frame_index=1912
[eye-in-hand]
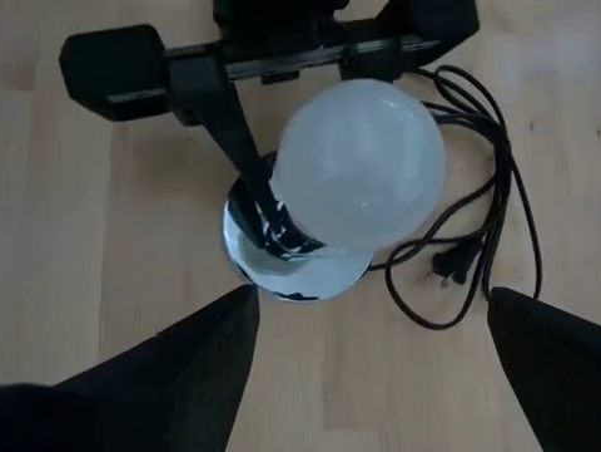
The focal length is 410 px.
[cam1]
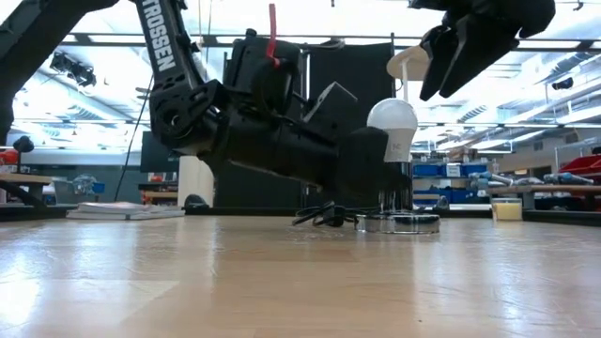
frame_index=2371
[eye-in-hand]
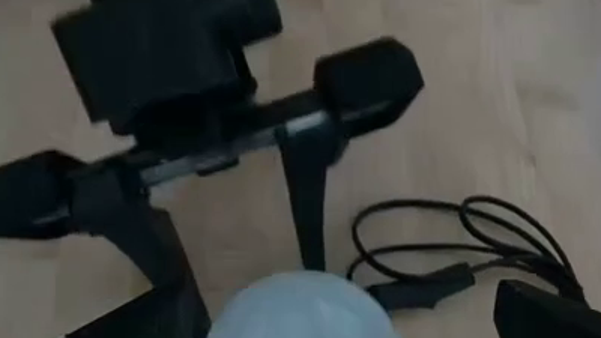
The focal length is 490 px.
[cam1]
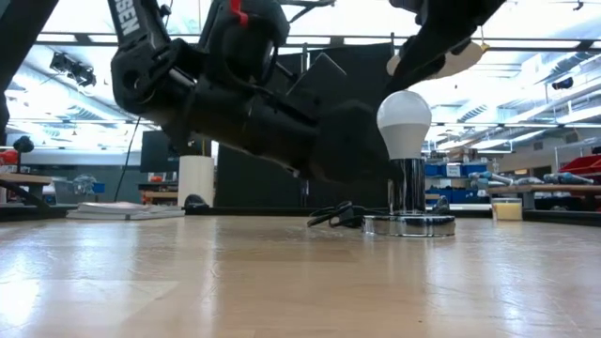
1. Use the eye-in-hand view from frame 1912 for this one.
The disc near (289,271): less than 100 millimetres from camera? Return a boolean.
False
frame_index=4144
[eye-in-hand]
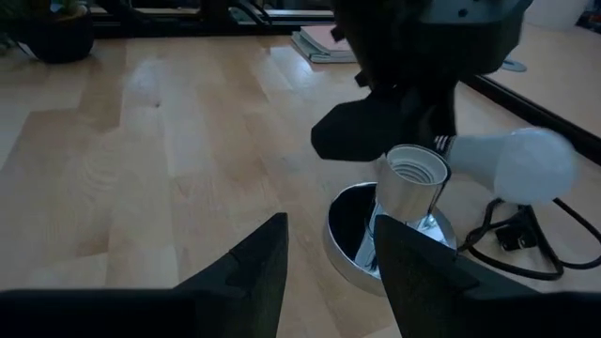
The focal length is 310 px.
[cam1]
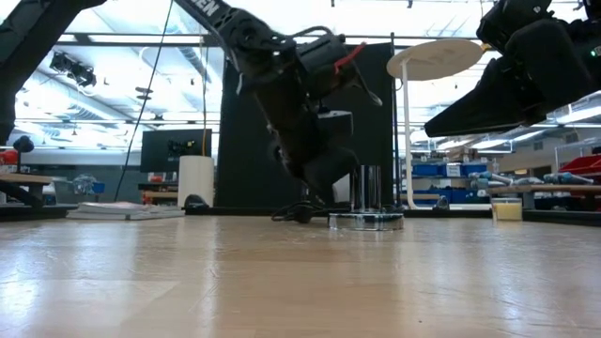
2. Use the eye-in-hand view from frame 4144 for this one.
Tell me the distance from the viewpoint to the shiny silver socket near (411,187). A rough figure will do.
The distance between the lens and the shiny silver socket near (411,187) is 180 millimetres.
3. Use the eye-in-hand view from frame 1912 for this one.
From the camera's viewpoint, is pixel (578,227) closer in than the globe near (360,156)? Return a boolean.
False
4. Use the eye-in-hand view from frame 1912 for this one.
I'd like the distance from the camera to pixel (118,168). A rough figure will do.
The distance between the lens and pixel (118,168) is 256 millimetres.
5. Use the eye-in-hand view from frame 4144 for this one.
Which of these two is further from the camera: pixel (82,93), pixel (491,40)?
Comparing pixel (82,93) with pixel (491,40), the object at greater depth is pixel (82,93).
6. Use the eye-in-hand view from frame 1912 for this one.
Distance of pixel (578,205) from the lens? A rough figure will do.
The distance between the lens and pixel (578,205) is 314 millimetres.
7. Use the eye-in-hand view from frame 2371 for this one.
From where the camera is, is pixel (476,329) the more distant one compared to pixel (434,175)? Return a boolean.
False
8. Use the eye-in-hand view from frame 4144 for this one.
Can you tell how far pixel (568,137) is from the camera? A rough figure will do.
Pixel (568,137) sits 386 millimetres from the camera.
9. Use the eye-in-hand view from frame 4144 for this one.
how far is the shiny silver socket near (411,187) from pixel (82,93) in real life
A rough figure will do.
Between pixel (82,93) and the shiny silver socket near (411,187), the distance is 386 millimetres.
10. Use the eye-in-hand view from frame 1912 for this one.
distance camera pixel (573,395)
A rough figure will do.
By my estimate, pixel (573,395) is 69 millimetres from the camera.
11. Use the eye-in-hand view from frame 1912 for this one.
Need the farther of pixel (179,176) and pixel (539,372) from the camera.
Ranking pixel (179,176) and pixel (539,372) by depth, the farther comes out as pixel (179,176).
